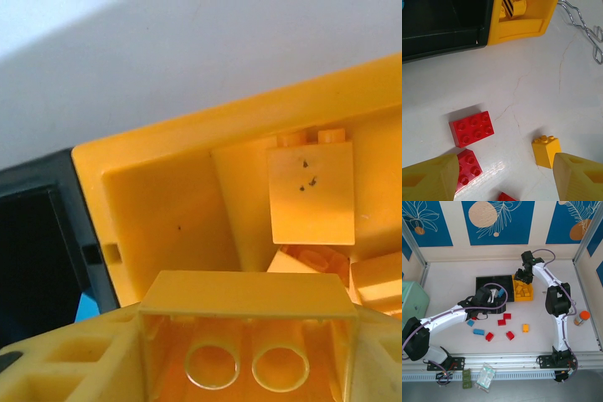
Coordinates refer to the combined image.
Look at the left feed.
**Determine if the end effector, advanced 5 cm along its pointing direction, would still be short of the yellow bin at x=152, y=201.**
No.

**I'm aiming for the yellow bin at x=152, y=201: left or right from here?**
Going by the photo, left.

